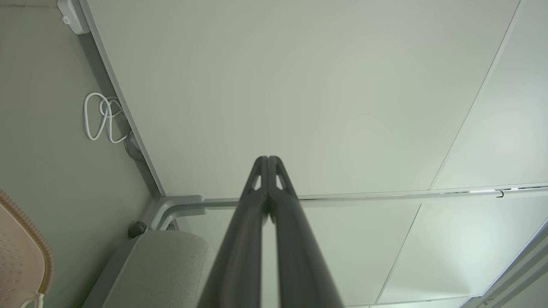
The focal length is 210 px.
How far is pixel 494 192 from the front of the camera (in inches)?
35.70

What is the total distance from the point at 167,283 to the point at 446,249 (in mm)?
1416

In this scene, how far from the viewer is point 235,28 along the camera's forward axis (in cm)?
57.4

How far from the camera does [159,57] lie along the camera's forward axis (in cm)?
60.9

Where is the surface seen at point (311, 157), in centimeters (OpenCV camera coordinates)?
(14.9, 3.8, 81.7)

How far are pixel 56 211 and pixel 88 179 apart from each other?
0.411ft

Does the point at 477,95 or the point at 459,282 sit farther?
the point at 459,282

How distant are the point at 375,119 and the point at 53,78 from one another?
958 mm

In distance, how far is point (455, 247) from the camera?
1135mm

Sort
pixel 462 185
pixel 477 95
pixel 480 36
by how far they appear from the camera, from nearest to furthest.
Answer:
pixel 480 36
pixel 477 95
pixel 462 185

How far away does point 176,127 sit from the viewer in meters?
0.734

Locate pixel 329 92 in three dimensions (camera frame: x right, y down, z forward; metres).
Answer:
(0.182, -0.182, 0.679)

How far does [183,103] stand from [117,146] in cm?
30.5

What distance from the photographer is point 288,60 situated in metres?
0.623

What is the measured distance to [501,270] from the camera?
130.3 cm

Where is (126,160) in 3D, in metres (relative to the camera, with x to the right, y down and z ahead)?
(-0.561, 0.048, 0.783)

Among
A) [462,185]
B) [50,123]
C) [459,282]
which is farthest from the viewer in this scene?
[459,282]

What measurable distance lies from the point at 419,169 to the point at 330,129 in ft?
1.454

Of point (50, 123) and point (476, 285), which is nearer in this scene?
point (50, 123)

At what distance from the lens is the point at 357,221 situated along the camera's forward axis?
40.09 inches

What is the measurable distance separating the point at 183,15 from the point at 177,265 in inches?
27.20

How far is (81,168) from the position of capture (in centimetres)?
58.9
